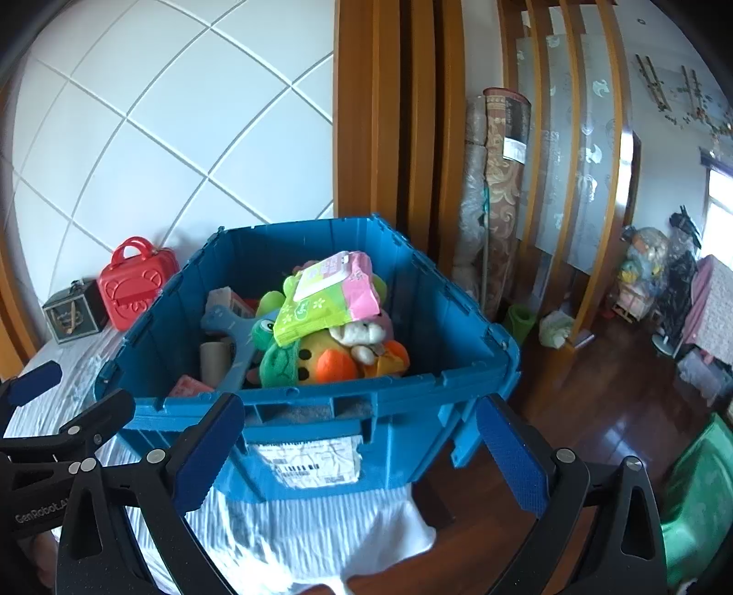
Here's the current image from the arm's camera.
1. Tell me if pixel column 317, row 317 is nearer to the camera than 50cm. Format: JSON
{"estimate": true}
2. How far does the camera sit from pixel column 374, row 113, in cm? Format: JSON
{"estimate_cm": 72.6}
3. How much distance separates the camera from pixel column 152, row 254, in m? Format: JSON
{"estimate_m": 0.674}
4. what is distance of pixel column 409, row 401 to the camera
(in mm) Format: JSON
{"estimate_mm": 212}
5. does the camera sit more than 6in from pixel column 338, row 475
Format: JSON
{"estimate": true}
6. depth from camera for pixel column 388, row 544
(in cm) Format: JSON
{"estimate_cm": 32.0}
